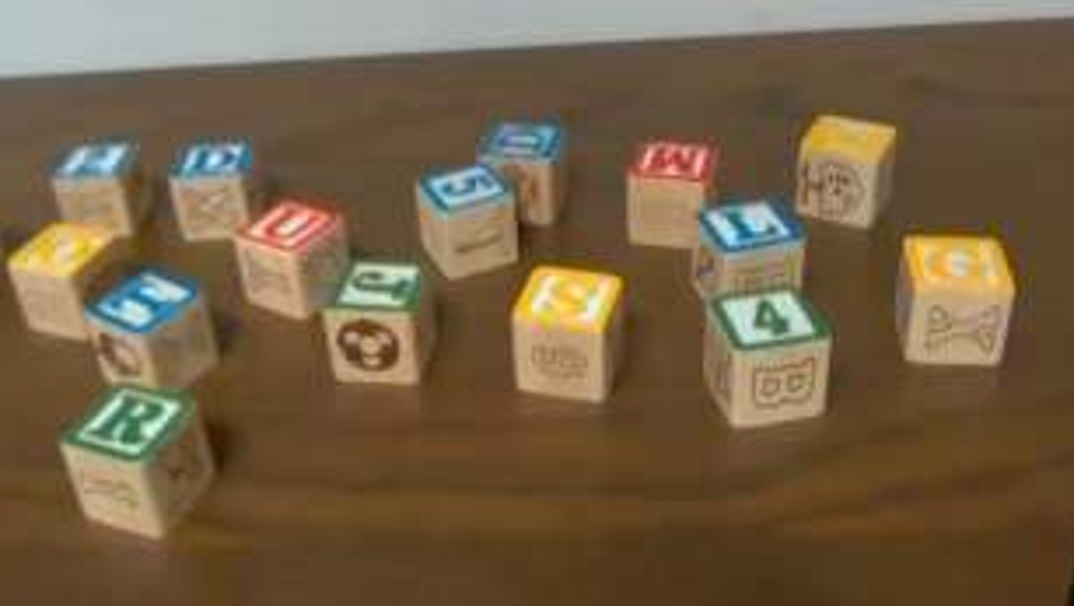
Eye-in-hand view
Am I right that the block near (138, 450) is wider than 2 cm? Return JSON.
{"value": true}
Planning a pinch grasp on the cube near (571, 299): how wide is it, in cm? Round it. Return JSON.
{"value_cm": 4}
The block near (138, 450) is how far from the camera, in cm? Round it. Return JSON.
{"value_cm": 32}
